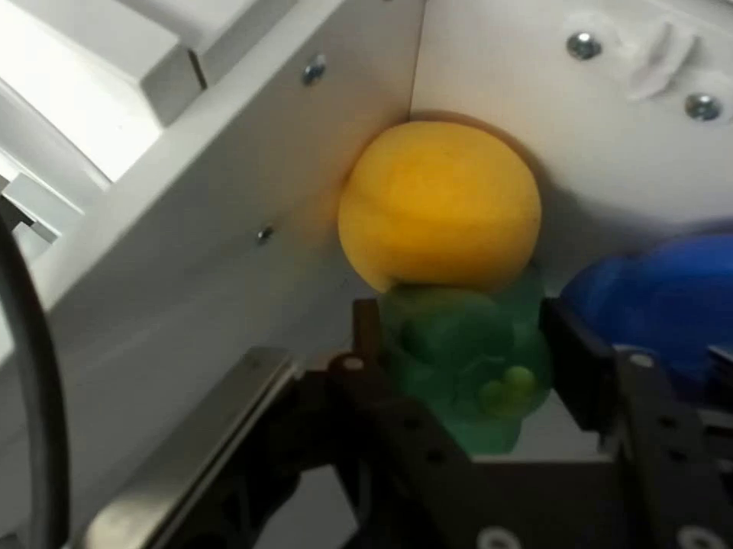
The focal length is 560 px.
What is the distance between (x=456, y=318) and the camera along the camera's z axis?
14.6cm

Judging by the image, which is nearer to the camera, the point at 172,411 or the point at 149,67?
the point at 149,67

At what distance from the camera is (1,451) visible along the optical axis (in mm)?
107

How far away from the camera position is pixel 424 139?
162 millimetres

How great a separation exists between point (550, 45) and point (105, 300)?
0.122m

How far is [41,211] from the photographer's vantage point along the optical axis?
0.298 meters

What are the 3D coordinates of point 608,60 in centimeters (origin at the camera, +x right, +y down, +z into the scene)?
(5.9, -5.2, 13.7)

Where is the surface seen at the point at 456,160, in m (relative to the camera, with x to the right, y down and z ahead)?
(0.025, -0.032, 0.158)

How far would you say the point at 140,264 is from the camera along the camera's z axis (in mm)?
115

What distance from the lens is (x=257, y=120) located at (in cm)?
12.1

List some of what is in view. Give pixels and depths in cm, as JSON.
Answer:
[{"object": "orange toy", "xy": [440, 205], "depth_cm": 15.7}, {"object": "green pepper", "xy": [469, 364], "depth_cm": 14.5}, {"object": "blue container", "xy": [725, 306], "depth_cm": 13.6}]

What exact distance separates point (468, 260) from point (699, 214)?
6.6 cm

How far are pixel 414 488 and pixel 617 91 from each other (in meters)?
0.114

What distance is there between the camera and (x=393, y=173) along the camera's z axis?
0.161 metres

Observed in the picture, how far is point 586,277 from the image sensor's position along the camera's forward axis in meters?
0.166

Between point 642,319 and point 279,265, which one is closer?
point 642,319

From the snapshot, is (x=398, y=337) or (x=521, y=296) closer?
(x=398, y=337)

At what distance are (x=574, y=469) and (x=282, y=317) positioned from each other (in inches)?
5.89
